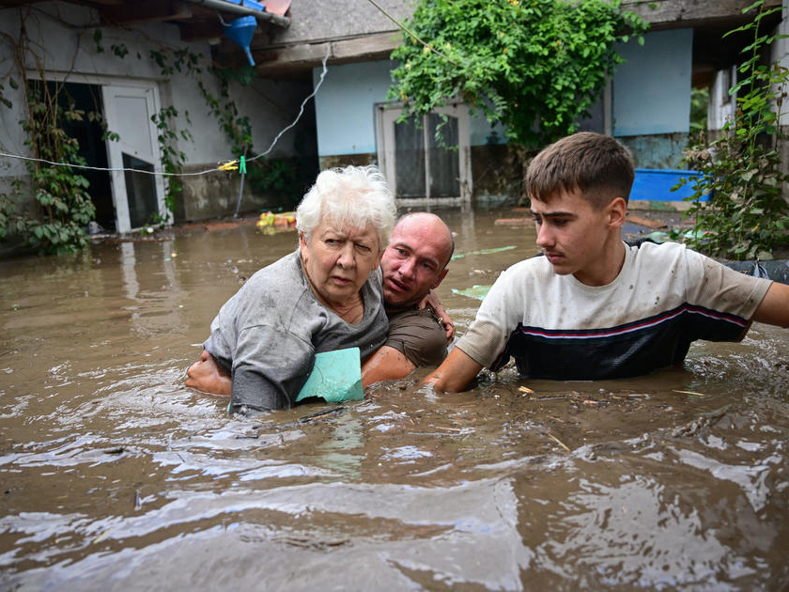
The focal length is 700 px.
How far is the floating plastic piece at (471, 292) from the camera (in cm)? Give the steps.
Edge pixels: (451, 290), (490, 288)
Actual size: about 31.5 cm
Size in the image = sqrt((490 - 451)^2 + (290 - 288)^2) = 39 px
Distance from the camera = focal length * actual size / size in the image = 700 * 31.5 / 39 = 565.4 cm
